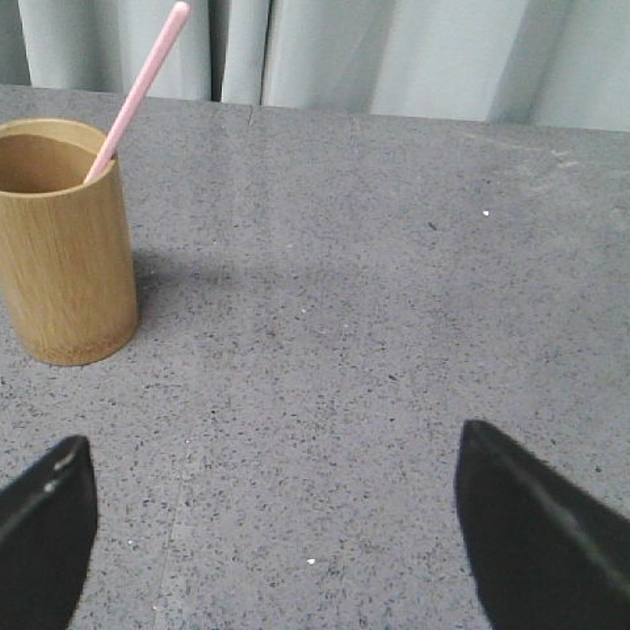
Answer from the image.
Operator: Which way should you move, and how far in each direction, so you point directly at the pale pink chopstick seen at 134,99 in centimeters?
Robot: 7.3 centimetres to the left / 5.1 centimetres up
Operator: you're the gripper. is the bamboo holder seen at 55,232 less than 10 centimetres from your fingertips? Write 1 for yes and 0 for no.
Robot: 0
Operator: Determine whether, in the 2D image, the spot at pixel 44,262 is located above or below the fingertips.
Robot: Above
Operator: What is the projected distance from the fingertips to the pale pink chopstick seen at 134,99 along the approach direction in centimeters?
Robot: Around 23.9 centimetres
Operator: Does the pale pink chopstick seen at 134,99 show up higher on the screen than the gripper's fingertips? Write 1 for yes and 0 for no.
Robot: 1
